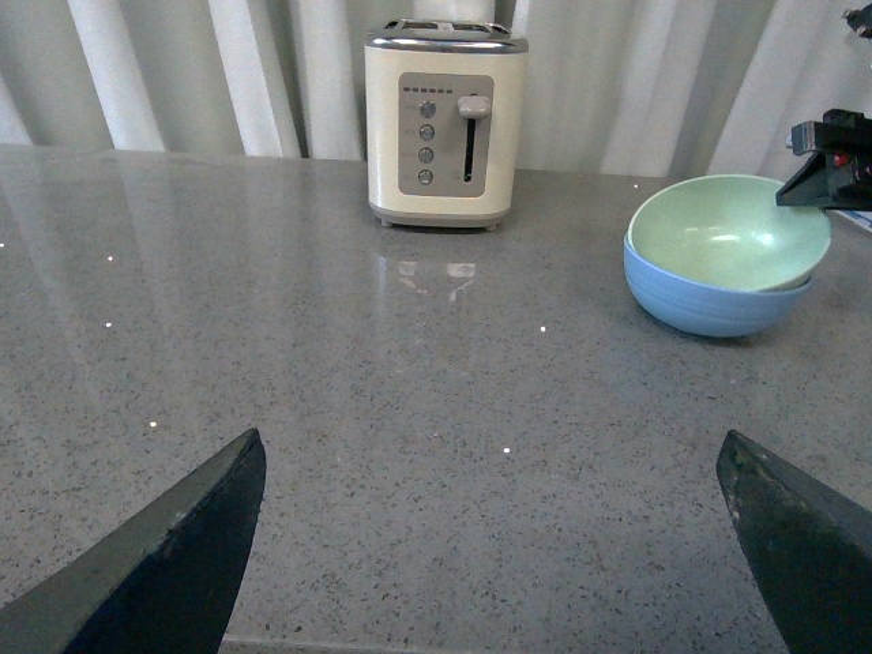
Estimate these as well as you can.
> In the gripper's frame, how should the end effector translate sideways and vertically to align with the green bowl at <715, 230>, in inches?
Right: 9.0 inches and down: 3.2 inches.
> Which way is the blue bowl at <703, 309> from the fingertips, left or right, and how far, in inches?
Right: 7.0 inches.
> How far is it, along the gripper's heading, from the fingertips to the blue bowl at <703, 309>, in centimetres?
25.9 centimetres.
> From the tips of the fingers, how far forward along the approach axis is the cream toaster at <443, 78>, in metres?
0.448 metres.
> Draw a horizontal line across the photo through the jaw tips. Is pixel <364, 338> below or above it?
Above.
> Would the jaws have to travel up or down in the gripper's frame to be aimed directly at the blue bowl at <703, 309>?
Down.
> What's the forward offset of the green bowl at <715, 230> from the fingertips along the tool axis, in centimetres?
36.1 centimetres.
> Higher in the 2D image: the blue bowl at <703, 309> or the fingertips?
The blue bowl at <703, 309>.
